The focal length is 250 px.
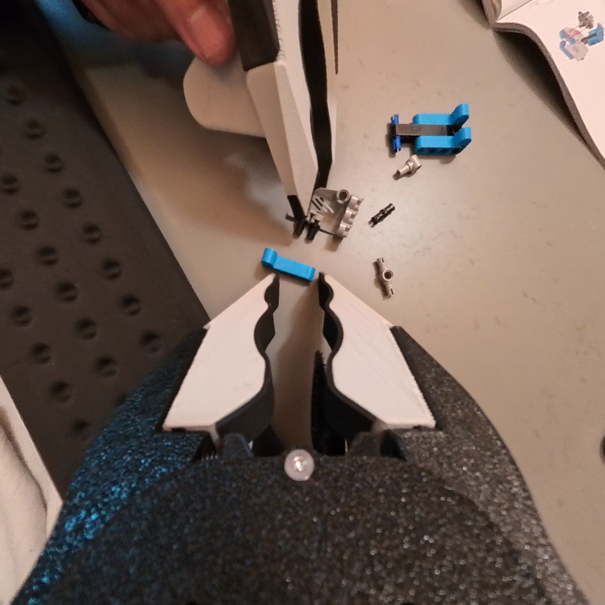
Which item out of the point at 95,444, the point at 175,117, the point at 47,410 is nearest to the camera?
the point at 95,444

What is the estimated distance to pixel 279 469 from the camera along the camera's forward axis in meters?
0.051

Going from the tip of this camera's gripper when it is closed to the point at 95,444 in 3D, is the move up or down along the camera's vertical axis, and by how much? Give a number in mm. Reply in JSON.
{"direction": "down", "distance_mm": 48}

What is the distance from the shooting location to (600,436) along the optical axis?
15.8cm

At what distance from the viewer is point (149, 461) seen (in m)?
0.056

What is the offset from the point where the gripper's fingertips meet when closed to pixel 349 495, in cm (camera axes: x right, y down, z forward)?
(1.0, 5.1, -10.5)

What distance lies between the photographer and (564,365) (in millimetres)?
162

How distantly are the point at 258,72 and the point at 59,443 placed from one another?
181 mm

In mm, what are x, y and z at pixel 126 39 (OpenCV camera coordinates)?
(-114, -171, 165)

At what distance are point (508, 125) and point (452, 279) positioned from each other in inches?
4.70

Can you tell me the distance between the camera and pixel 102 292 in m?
0.129

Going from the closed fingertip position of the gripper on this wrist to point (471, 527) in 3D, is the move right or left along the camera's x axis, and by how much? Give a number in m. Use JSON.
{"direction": "right", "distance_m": 0.030}

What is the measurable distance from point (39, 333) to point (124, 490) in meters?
0.121

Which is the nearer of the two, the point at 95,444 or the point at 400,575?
the point at 400,575

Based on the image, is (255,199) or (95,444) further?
(255,199)

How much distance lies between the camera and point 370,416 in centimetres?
6.4

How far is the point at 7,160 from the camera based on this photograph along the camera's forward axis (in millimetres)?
132

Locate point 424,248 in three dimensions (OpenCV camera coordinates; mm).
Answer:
(79, -35, 164)

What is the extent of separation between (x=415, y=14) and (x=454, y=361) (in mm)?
244

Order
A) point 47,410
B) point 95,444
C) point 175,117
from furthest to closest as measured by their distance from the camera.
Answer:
point 175,117 → point 47,410 → point 95,444

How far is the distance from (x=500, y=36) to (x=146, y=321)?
1.005ft

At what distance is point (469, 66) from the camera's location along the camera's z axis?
180 millimetres

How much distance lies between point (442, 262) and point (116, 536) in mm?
184

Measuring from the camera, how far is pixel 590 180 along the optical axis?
0.579 feet

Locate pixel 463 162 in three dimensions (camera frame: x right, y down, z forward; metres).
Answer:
(0.109, -0.095, 0.172)

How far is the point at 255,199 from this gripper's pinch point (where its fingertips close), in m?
0.058
